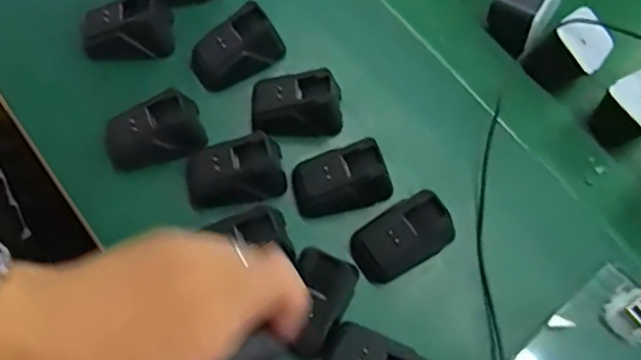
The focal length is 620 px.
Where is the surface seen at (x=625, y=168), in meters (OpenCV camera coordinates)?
(0.239, -0.009, 0.502)

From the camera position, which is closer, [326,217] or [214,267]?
[214,267]

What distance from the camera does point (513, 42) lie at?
0.509m

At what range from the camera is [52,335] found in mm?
264

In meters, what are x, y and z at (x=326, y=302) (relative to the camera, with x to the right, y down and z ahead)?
(0.003, 0.079, 0.407)

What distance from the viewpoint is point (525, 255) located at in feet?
1.476

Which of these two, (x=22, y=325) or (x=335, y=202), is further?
(x=335, y=202)

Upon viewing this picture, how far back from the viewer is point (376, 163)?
0.434m

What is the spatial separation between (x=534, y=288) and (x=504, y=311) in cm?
2.7

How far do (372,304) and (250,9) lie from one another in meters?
0.236

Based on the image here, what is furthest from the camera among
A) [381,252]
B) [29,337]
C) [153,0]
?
[153,0]

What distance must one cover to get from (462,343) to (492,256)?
6.4 centimetres

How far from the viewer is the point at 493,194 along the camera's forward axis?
18.23 inches

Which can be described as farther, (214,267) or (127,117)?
(127,117)

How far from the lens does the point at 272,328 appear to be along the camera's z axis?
28.7 cm

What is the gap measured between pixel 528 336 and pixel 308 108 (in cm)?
21.9

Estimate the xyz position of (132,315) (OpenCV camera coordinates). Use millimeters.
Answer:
(-82, 59, 268)

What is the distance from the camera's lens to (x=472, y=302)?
442mm

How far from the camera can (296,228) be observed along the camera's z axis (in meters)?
0.451

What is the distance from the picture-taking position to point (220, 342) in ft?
0.902

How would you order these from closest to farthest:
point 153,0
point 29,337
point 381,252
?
point 29,337 → point 381,252 → point 153,0

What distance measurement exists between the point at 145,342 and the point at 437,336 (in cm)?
23.5

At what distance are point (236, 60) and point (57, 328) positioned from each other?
26.2 centimetres
